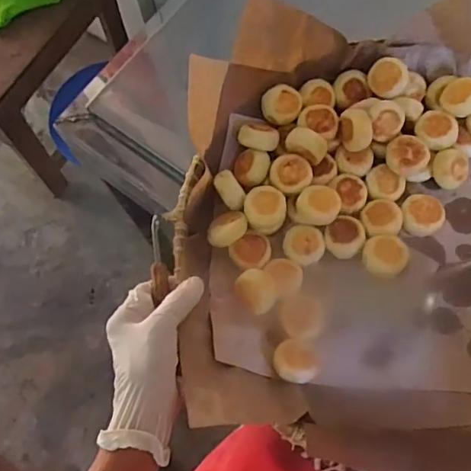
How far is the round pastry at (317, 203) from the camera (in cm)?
49.4
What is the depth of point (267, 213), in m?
0.49
